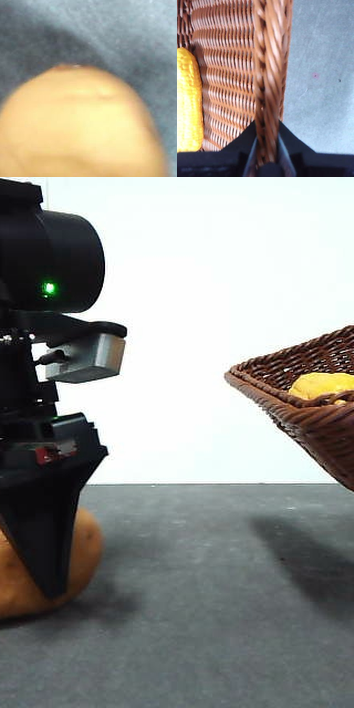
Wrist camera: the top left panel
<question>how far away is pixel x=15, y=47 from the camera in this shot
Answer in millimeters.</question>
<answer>148 millimeters.</answer>
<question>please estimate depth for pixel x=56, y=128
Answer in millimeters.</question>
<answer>It's roughly 101 millimeters from the lens.</answer>
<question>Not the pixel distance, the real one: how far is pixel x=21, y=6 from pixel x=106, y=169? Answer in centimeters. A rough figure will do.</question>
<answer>It's about 8 centimeters.</answer>
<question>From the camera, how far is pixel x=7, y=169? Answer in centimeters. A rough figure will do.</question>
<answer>I'd estimate 10 centimeters.</answer>
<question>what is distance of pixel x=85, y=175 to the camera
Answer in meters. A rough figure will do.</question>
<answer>It's about 0.10 meters away.</answer>
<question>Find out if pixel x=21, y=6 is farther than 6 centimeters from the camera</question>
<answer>Yep</answer>
